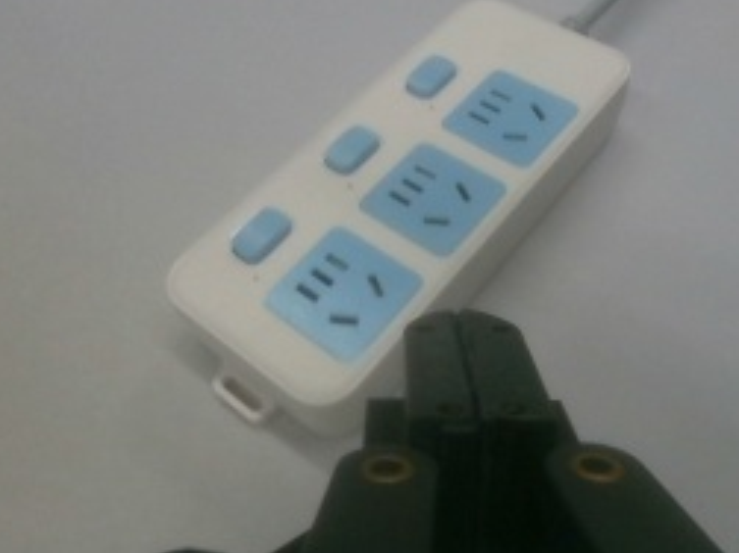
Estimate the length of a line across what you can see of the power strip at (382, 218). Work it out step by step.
Physical span ≈ 17.7 cm
Endpoints: (218, 395), (561, 27)
Apparent span = √((561 − 218)² + (395 − 27)²) = 503 px
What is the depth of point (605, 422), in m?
0.193
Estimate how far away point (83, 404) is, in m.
0.204
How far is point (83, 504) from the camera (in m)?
0.189
